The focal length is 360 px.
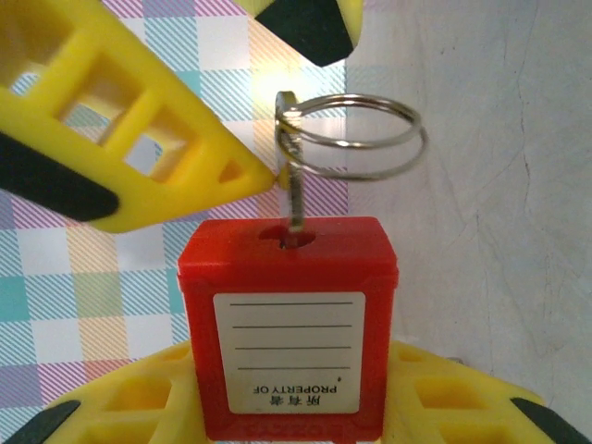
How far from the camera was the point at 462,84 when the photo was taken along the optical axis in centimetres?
24.3

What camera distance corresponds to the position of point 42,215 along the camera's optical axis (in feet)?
2.12

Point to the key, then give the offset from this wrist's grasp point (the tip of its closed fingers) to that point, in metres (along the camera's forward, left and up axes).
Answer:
[293,199], offset (-0.025, 0.000, 0.040)

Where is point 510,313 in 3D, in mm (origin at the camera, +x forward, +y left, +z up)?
(203, -124, -51)

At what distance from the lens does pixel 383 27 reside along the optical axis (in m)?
0.41

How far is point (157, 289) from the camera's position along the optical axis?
68.1 cm

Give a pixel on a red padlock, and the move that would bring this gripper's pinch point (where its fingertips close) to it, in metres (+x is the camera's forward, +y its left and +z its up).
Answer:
(289, 324), offset (-0.030, 0.001, 0.018)

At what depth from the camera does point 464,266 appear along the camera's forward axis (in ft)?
0.82

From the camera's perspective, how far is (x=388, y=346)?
0.211 feet

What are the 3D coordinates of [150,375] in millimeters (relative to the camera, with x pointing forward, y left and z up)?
(72, 28, -30)

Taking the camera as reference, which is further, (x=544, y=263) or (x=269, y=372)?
(x=544, y=263)

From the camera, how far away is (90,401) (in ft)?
0.20

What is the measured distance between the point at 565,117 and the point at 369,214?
347 millimetres

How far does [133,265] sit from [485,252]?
24.07 inches

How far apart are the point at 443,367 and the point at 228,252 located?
0.163ft

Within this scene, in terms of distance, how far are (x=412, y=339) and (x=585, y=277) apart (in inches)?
8.93

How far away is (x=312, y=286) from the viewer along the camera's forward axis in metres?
0.06

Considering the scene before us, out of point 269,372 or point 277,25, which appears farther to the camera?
point 277,25

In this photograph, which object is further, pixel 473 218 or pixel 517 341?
pixel 473 218

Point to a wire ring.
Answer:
(356,139)
